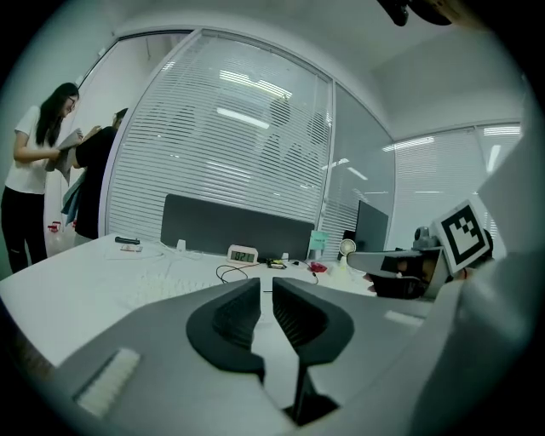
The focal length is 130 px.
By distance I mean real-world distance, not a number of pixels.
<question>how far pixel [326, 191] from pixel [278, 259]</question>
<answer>Measured in 3D, the distance from pixel [326, 191] to pixel [278, 259] is 54.2 centimeters.</answer>
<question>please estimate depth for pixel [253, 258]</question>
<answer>Looking through the camera, pixel [253, 258] is about 58.4 centimeters away.</answer>
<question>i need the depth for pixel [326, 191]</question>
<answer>The camera is separated from pixel [326, 191] by 81.9 centimeters.</answer>
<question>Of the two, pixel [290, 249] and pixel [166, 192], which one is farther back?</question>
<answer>As for pixel [290, 249] and pixel [166, 192], the farther away is pixel [290, 249].</answer>
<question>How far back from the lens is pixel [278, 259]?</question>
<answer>Pixel [278, 259] is at a depth of 69.7 centimeters.</answer>
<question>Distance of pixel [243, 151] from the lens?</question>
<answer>Along the camera's viewing axis, pixel [243, 151] is 64.2 centimeters out.</answer>
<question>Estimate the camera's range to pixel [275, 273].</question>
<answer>Pixel [275, 273] has a depth from the camera of 55.5 centimeters.</answer>
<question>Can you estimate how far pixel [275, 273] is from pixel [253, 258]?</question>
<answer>The Euclidean distance from pixel [253, 258] to pixel [275, 273] measures 12.5 centimeters.</answer>
